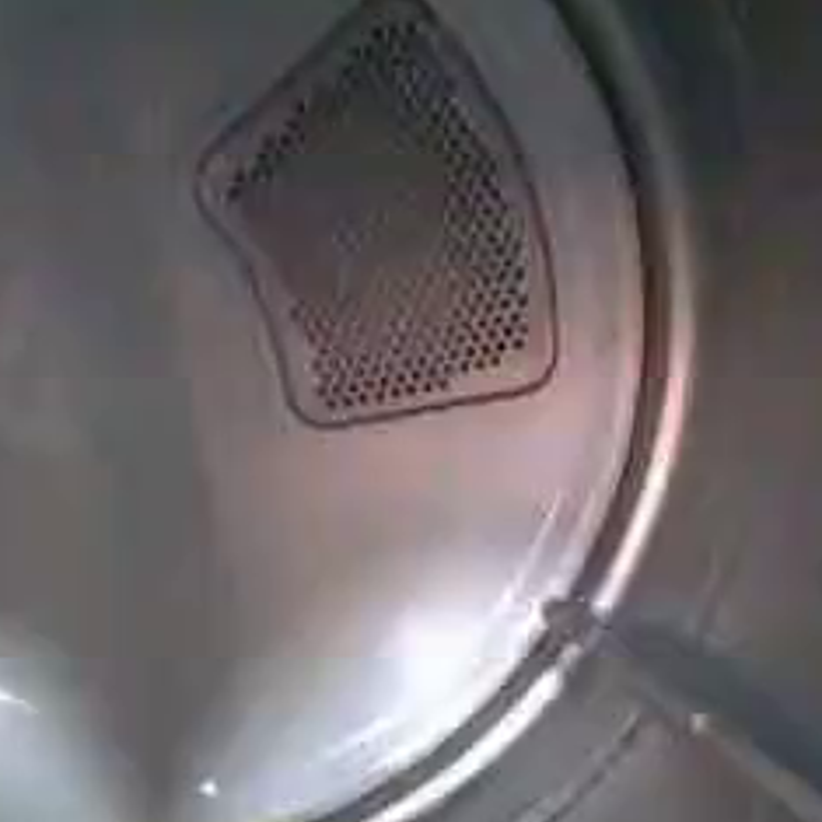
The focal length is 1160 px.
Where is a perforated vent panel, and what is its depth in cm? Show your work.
Pixel: (379, 215)
Endpoints: (308, 57), (460, 403)
Apparent size = √((460 − 308)² + (403 − 57)²) = 378 px
Real size ≈ 20.9 cm
Depth = focal length × real size ÷ apparent size = 1160 × 20.9 ÷ 378 = 64.1 cm
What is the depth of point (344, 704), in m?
0.714
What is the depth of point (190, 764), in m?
0.713
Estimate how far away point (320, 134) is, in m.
0.626
